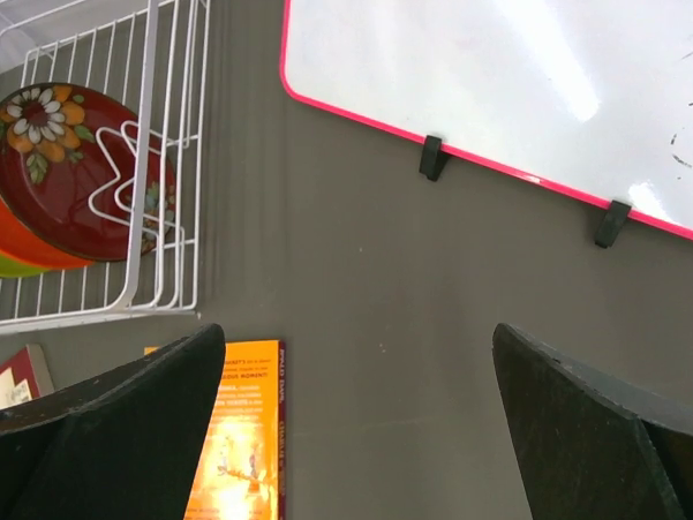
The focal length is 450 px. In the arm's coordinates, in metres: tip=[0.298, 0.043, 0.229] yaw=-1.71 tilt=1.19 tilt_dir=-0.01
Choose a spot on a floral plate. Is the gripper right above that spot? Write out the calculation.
Floral plate: pixel (54, 164)
Going straight down, the gripper lands at: (447, 376)
Offset right in the picture ~ -0.293 m
Offset up in the picture ~ 0.165 m
Picture right, in the arm's axes = (cos(yaw), sin(yaw)) = (cos(-1.71), sin(-1.71)) = (-0.139, -0.990)
Picture up, in the arm's axes = (-sin(yaw), cos(yaw)) = (0.990, -0.139)
Move = offset right * picture right + offset up * picture up = -0.293 * (-0.139, -0.990) + 0.165 * (0.990, -0.139) = (0.204, 0.267) m
Goal = tip + move = (0.298, 0.043) + (0.204, 0.267) = (0.502, 0.310) m
Length of the move = sqrt(0.204**2 + 0.267**2) = 0.336 m
Lined up (within 0.02 m)? 0.336 >= 0.02, so no
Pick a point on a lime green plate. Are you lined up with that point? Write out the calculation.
Lime green plate: pixel (12, 268)
Going straight down, the gripper lands at: (447, 376)
Offset right in the picture ~ -0.364 m
Offset up in the picture ~ 0.092 m
Picture right, in the arm's axes = (cos(yaw), sin(yaw)) = (cos(-1.71), sin(-1.71)) = (-0.139, -0.990)
Picture up, in the arm's axes = (-sin(yaw), cos(yaw)) = (0.990, -0.139)
Move = offset right * picture right + offset up * picture up = -0.364 * (-0.139, -0.990) + 0.092 * (0.990, -0.139) = (0.142, 0.348) m
Goal = tip + move = (0.298, 0.043) + (0.142, 0.348) = (0.440, 0.391) m
Length of the move = sqrt(0.142**2 + 0.348**2) = 0.376 m
Lined up (within 0.02 m)? 0.376 >= 0.02, so no
